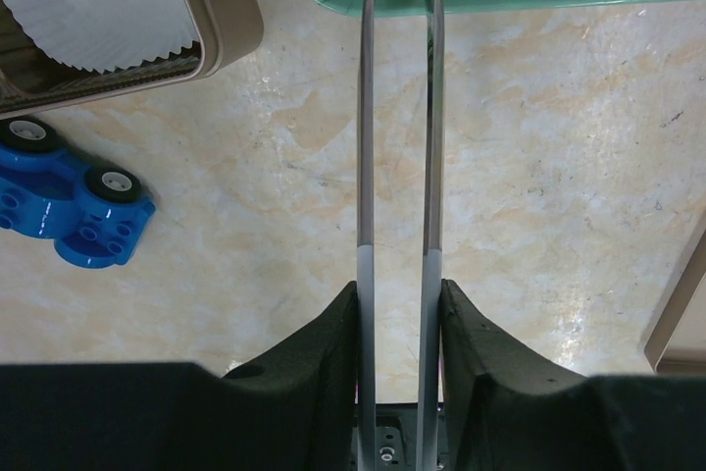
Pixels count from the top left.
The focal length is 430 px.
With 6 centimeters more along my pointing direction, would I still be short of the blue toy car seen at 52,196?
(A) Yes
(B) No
(A)
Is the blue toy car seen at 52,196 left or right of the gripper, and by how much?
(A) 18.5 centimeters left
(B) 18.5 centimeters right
(A)
